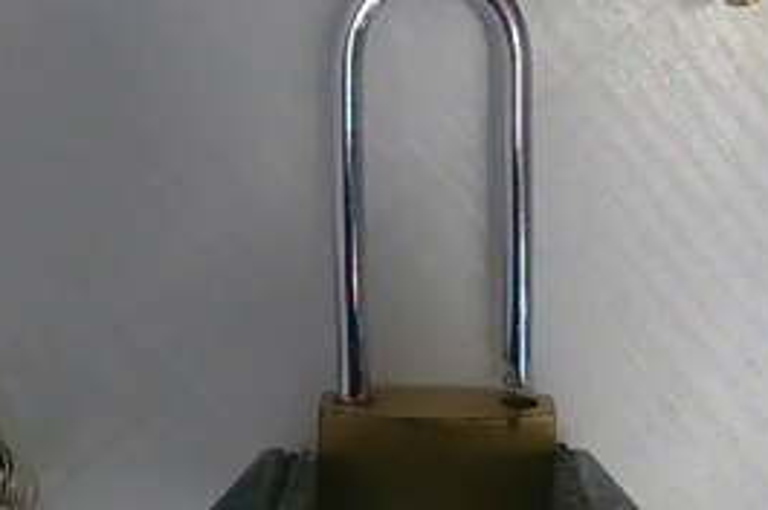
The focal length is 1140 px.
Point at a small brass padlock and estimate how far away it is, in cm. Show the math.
Pixel: (433, 476)
Edge pixels: (340, 281), (528, 281)
Size in pixels = 528 - 340 = 188 px
Real size ≈ 2.4 cm
Depth = focal length · real size / size in pixels = 1140 · 2.4 / 188 = 14.6 cm
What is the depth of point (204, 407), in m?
0.150
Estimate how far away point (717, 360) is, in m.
0.149
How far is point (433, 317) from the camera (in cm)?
14.6
